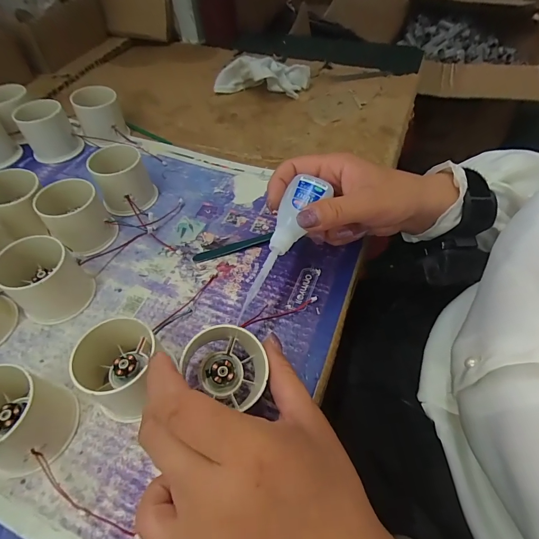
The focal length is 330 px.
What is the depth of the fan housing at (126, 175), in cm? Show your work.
Edges: (99, 148), (132, 215)
Physical span ≈ 7.6 cm
Apparent span = √((132 − 99)² + (215 − 148)²) = 75 px
Depth = focal length × physical span ÷ apparent span = 330 × 7.6 ÷ 75 = 33.4 cm
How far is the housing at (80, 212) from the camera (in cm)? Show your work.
Edges: (54, 181), (97, 252)
Physical span ≈ 7.7 cm
Apparent span = √((97 − 54)² + (252 − 181)²) = 83 px
Depth = focal length × physical span ÷ apparent span = 330 × 7.7 ÷ 83 = 30.6 cm
